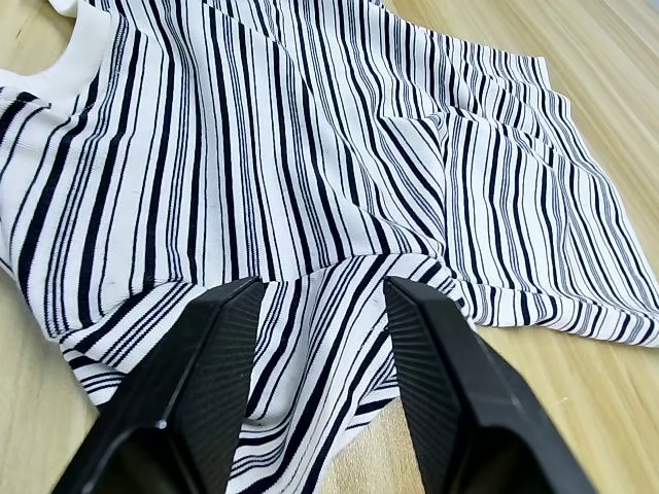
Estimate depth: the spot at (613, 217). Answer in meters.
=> 0.26 m.
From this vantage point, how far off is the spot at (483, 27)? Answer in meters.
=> 0.38 m.
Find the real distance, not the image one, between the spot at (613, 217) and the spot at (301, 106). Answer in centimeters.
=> 27 cm.
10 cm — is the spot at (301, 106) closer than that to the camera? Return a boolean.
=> False
